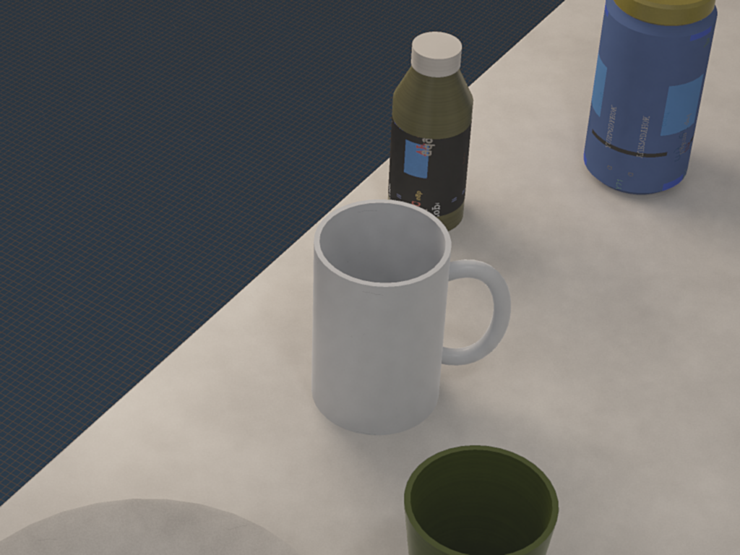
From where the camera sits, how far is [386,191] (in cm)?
112.1

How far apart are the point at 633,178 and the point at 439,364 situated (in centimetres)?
24.0

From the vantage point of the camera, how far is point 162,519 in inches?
34.63

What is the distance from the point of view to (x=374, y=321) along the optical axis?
2.937ft

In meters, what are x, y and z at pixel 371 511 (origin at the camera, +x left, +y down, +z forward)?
(-0.001, 0.125, 0.908)

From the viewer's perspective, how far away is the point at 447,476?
813 mm

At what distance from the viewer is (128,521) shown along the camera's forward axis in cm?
87.8

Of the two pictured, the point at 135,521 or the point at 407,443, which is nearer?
the point at 135,521

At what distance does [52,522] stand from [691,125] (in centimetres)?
49.2

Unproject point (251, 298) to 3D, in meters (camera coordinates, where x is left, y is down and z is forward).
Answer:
(0.073, 0.013, 1.036)

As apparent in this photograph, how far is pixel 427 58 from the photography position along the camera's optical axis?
1014 millimetres

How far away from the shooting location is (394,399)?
93.4 cm

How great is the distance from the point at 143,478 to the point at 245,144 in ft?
5.820

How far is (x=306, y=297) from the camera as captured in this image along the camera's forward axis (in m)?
1.038

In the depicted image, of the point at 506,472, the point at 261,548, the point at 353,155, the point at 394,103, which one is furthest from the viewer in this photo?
the point at 353,155

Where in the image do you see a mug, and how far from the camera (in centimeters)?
(389,323), 89.6 centimeters

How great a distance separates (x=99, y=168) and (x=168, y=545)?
1790 millimetres

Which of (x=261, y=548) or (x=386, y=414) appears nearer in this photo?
(x=261, y=548)
